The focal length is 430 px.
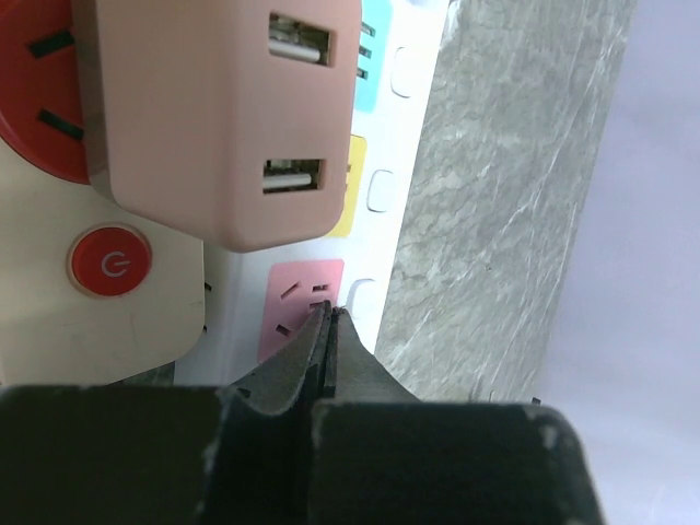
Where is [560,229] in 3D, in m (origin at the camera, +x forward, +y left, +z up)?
(0.467, -0.233, 0.040)

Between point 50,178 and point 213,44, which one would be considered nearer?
point 213,44

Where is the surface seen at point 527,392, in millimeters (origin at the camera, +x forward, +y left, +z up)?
(575, -242, -171)

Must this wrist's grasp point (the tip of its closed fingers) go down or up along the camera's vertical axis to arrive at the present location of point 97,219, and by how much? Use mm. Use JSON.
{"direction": "up", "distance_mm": 27}

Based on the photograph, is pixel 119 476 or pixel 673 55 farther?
pixel 673 55

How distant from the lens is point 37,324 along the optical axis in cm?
8.6

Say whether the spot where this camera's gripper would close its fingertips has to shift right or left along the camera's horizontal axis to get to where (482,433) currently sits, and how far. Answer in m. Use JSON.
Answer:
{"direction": "right", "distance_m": 0.016}

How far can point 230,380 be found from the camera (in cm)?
12.8

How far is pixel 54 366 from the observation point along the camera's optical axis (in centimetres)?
9.1

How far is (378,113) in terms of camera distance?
0.458 feet

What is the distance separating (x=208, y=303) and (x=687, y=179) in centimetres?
54.6

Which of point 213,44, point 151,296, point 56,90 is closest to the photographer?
point 213,44

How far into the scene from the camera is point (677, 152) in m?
0.465

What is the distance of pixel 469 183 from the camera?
27.3cm

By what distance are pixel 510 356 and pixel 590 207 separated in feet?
0.742

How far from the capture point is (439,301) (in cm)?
28.8

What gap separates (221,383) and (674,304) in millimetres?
561

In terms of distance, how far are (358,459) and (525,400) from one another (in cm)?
62.3

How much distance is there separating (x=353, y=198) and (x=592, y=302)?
52.5 centimetres

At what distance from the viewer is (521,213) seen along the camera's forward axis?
35.9 cm

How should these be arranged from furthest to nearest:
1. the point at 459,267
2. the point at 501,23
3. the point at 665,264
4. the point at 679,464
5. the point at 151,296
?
the point at 679,464 > the point at 665,264 > the point at 459,267 > the point at 501,23 > the point at 151,296

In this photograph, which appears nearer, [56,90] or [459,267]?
[56,90]

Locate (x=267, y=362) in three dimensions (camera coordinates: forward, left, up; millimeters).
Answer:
(94, 18, -21)

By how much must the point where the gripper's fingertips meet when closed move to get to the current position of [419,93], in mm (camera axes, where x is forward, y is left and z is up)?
(3, -31, 79)

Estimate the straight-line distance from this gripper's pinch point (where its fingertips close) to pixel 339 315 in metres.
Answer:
0.015

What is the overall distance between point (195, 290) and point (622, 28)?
0.516 m

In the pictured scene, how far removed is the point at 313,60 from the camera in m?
0.061
